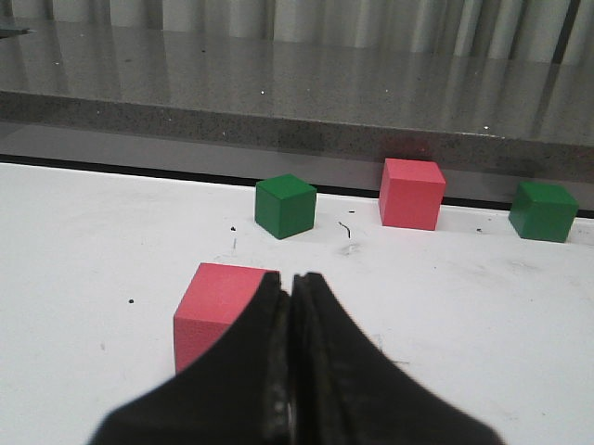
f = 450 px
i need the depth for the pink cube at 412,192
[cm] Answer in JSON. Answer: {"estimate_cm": 49.8}
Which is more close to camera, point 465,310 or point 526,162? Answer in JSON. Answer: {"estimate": "point 465,310"}
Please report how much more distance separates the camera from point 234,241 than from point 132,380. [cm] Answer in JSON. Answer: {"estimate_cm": 16.4}
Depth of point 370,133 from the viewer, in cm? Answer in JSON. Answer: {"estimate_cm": 54.9}
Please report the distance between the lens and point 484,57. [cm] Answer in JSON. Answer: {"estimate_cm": 107.5}
